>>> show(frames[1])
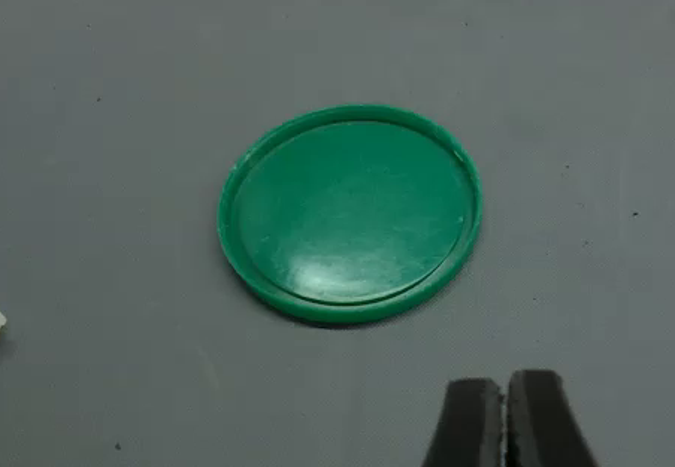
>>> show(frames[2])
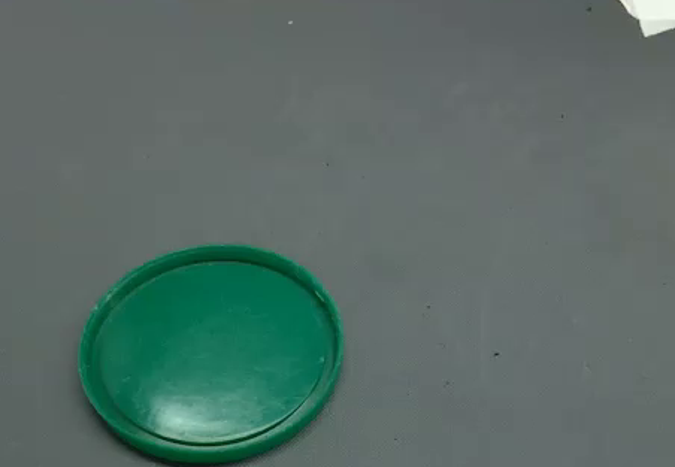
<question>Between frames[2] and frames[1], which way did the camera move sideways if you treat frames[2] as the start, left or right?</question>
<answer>left</answer>
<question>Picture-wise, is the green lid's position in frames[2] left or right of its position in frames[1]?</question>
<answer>left</answer>
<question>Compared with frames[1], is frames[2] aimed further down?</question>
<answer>no</answer>
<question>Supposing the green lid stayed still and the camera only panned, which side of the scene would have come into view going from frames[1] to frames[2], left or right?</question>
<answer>right</answer>
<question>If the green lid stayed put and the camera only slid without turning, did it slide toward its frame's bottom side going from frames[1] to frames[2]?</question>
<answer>no</answer>
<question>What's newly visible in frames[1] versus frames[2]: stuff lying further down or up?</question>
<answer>down</answer>
